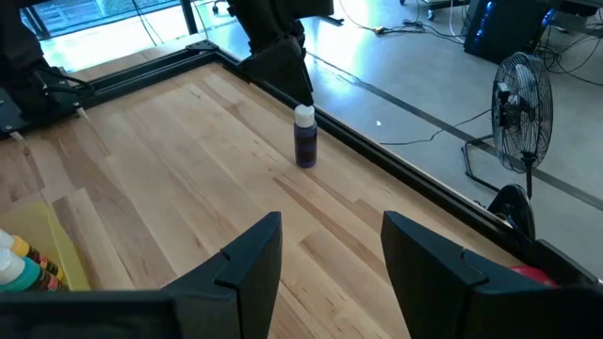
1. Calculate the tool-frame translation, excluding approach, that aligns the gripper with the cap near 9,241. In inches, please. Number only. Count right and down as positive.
(-11.7, 4.4)
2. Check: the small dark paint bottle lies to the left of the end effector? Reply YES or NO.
YES
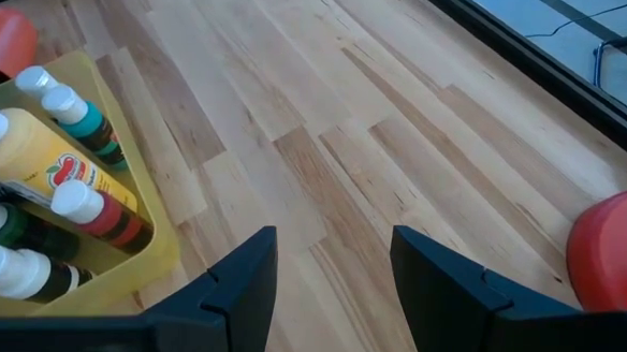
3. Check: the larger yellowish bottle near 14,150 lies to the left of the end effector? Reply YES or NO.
YES
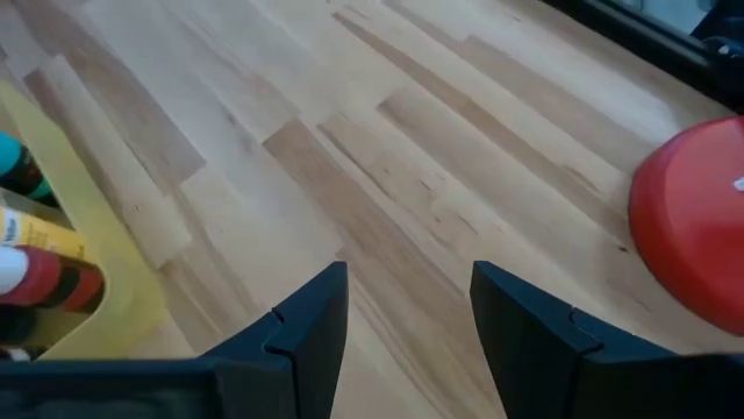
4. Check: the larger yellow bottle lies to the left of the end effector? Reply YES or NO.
YES
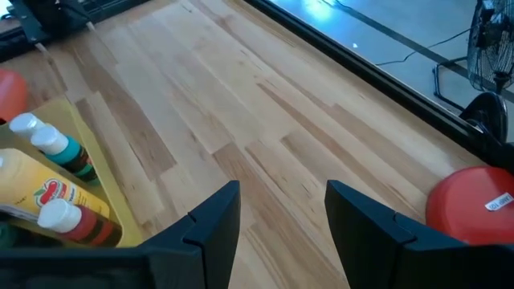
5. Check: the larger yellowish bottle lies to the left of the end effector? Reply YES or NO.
YES
